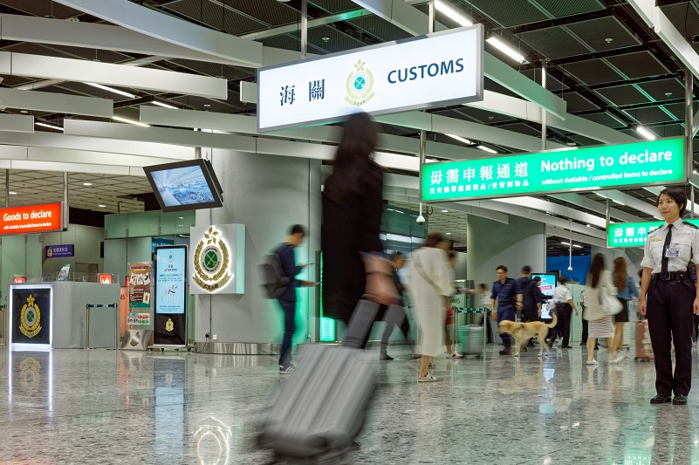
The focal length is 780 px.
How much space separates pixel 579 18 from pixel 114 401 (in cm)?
784

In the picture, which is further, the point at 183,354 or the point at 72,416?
the point at 183,354

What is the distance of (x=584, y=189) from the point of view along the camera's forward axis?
10.0 m

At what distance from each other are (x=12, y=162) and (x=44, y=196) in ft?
31.4

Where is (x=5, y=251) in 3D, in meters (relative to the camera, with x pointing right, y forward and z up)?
(-12.08, 27.91, -0.68)

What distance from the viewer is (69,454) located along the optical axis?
3.63 m

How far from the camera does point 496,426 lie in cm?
452

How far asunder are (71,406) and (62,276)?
42.7 feet

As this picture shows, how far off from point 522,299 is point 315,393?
1201 centimetres

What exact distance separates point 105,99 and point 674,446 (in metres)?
10.9

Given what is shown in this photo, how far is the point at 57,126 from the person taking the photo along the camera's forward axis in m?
16.2

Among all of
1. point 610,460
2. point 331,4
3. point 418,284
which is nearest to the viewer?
point 610,460

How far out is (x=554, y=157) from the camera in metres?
10.2

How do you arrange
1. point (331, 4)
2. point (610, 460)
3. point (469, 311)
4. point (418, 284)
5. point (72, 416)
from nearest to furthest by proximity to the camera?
point (610, 460) → point (72, 416) → point (418, 284) → point (331, 4) → point (469, 311)

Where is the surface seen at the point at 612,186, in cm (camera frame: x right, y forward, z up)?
(330, 969, 58)

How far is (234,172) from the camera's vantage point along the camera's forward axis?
15.1 metres

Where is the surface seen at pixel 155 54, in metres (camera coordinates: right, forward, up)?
(-2.30, 9.38, 2.12)

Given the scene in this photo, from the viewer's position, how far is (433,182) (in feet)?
37.2

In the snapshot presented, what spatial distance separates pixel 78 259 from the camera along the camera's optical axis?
98.2ft

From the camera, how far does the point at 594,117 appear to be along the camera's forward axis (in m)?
15.5

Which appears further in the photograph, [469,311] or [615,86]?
[469,311]

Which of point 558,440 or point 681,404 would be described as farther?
point 681,404

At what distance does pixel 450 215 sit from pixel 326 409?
25.9 metres
